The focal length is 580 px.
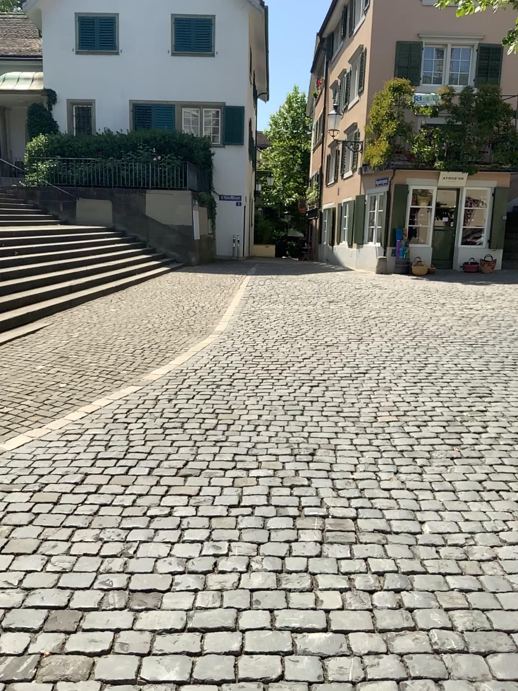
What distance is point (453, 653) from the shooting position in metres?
2.15

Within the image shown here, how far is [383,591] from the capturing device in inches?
99.0

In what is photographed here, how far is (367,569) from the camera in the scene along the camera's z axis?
105 inches

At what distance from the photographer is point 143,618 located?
234 centimetres

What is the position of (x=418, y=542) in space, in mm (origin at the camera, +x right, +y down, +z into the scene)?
(795, 1001, 2895)

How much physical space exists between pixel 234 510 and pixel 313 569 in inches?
26.3

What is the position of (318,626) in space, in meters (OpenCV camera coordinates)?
(0.23, 1.12, 2.29)

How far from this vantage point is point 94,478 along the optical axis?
3539mm

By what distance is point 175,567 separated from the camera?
2.69 m

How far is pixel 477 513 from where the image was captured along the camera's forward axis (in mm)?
3180

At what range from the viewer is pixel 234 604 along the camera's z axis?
7.95 feet

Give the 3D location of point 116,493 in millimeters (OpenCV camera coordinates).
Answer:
(-840, 877, 3354)

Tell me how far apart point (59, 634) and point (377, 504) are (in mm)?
1782

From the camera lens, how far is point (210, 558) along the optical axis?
2.76m

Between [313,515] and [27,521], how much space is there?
5.07 feet
